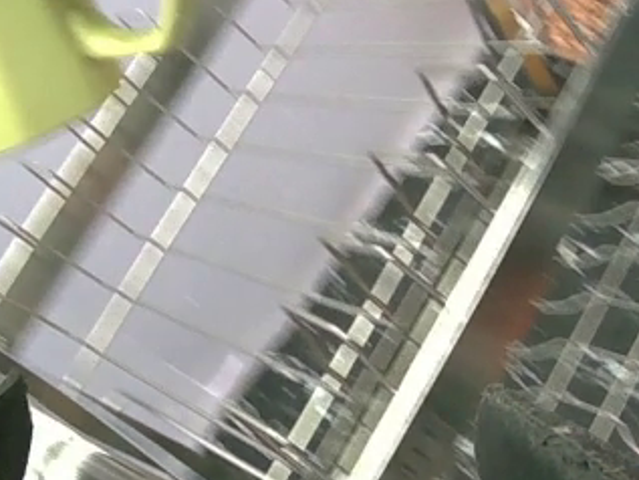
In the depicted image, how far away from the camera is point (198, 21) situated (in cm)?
44.0

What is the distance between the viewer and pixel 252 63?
709 millimetres

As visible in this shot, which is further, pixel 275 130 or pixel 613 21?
pixel 275 130

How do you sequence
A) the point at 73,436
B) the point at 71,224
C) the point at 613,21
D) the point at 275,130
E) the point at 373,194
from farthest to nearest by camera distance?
the point at 373,194 → the point at 275,130 → the point at 71,224 → the point at 613,21 → the point at 73,436

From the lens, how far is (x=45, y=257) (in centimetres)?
38.7

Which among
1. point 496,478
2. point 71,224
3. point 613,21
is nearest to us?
point 496,478

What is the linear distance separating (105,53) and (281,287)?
0.561 metres

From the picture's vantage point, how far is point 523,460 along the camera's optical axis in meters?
0.122

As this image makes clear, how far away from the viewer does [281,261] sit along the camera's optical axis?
774 mm

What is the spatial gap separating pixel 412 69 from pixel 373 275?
213 millimetres

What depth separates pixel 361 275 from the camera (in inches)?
30.19

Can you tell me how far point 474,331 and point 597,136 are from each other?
0.233ft

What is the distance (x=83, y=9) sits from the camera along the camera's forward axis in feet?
0.744

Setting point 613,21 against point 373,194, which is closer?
point 613,21

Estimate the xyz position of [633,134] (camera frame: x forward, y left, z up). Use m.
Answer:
(0.681, -0.259, 0.086)

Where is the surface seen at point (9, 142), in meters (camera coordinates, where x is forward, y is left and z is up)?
(0.220, 0.088, 0.028)

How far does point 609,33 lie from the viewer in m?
0.238

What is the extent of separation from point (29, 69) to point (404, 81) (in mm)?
625

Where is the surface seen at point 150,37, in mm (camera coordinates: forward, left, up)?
(224, 48, 57)

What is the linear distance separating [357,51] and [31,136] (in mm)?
578

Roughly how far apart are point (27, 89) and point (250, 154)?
0.512 meters

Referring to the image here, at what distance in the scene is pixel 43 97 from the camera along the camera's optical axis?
22.1 cm
